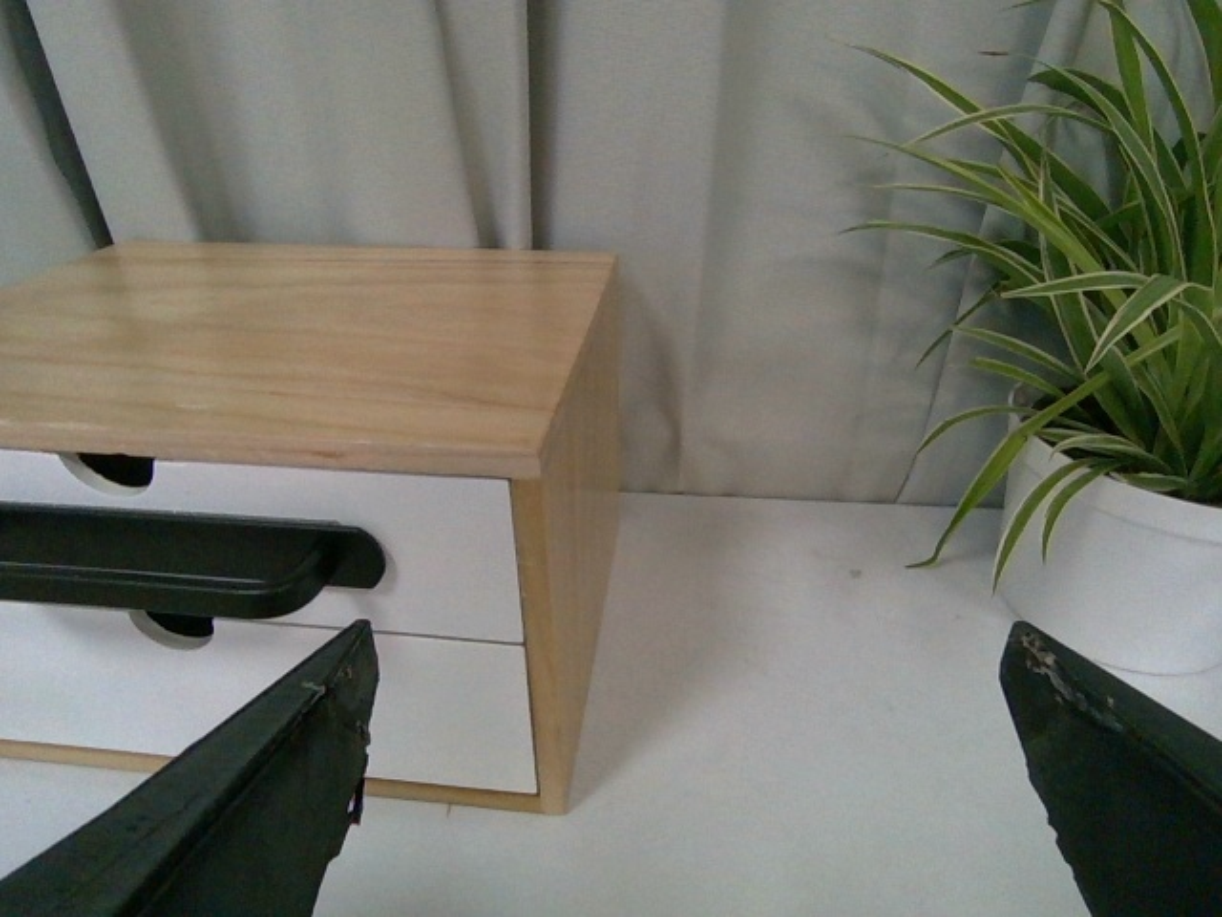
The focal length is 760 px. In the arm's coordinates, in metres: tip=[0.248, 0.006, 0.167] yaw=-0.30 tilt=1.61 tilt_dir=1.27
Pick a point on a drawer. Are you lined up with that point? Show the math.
Drawer: pixel (430, 554)
Where the gripper would land if lowered straight down: below the picture
Offset right in the picture ≈ -0.080 m
Offset up in the picture ≈ 0.165 m
Picture right, in the arm's axes = (cos(yaw), sin(yaw)) = (cos(-0.30), sin(-0.30)) = (0.955, -0.296)
Picture up, in the arm's axes = (-sin(yaw), cos(yaw)) = (0.296, 0.955)
Move = offset right × picture right + offset up × picture up = -0.080 × (0.955, -0.296) + 0.165 × (0.296, 0.955) = (-0.028, 0.181) m
New position = tip + move = (0.248, 0.006) + (-0.028, 0.181) = (0.220, 0.187) m
Distance to move = √((-0.028)² + 0.181²) = 0.183 m
Lined up (within 0.02 m)? 0.183 ≥ 0.02, so no
